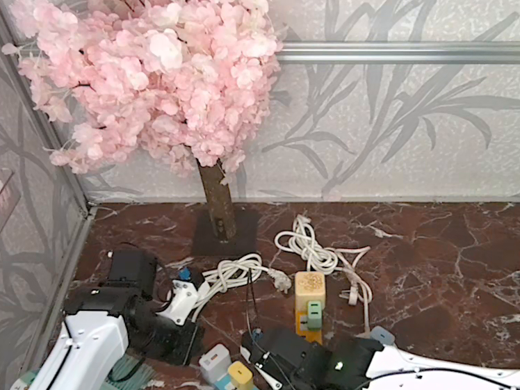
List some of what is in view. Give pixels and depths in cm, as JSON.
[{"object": "beige cube charger plug", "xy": [310, 285], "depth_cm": 97.1}]
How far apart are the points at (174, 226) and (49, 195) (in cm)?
27.9
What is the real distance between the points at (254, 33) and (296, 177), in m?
0.57
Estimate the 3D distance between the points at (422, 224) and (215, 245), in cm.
47.8
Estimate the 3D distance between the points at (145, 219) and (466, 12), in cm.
80.5
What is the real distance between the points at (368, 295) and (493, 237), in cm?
35.2
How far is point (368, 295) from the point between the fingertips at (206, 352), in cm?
35.0
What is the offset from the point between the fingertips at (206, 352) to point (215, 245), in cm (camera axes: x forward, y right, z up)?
30.2, -3.9, 17.6
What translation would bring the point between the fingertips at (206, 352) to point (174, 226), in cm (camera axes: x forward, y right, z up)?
34.4, -14.0, 22.1
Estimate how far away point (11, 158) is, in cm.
99.1
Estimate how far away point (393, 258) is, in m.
1.12
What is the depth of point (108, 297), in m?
0.60
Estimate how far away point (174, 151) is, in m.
0.91
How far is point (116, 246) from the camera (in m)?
1.15
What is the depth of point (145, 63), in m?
0.63
